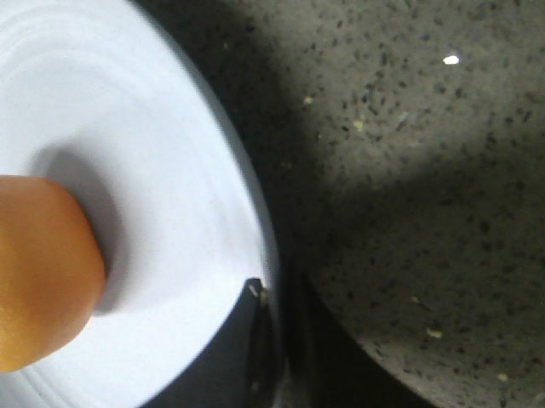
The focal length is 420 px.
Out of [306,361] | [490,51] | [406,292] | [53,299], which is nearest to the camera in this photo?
[306,361]

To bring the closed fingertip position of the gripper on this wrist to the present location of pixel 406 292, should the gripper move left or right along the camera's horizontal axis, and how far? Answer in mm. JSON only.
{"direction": "right", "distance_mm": 35}

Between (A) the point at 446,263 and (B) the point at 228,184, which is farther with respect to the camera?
(B) the point at 228,184

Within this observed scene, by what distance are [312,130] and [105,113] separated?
0.265ft

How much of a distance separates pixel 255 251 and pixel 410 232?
4.7 cm

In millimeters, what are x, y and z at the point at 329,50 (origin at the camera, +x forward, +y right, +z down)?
(117, 16, -40)

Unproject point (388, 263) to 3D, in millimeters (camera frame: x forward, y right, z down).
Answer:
(119, 33, 20)

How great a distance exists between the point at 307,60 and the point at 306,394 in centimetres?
8.7

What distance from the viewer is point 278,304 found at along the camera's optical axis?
0.11 m

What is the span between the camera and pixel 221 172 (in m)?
0.13

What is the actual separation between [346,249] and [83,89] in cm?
11.3

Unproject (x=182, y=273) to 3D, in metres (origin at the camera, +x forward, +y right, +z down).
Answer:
(0.155, -0.032, 0.029)

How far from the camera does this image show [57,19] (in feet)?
0.49

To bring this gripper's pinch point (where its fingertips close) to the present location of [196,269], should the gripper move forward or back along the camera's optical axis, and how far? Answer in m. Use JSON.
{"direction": "forward", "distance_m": 0.034}

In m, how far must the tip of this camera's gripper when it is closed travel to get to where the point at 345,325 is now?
0.03

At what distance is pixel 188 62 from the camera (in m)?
0.14

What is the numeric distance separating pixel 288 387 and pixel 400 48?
101mm

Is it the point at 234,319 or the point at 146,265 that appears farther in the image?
the point at 146,265

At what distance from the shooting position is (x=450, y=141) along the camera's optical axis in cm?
10.5

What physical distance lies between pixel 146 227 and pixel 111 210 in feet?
0.06

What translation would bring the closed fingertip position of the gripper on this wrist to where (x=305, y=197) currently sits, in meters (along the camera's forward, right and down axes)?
(0.012, 0.008, -0.031)

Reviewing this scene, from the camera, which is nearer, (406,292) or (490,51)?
(490,51)

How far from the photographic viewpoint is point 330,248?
0.13m

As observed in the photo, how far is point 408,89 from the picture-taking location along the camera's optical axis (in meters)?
0.11

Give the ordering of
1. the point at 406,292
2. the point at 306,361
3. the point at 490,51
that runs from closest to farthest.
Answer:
1. the point at 306,361
2. the point at 490,51
3. the point at 406,292

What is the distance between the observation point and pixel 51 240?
5.99 inches

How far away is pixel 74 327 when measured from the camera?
15.9 centimetres
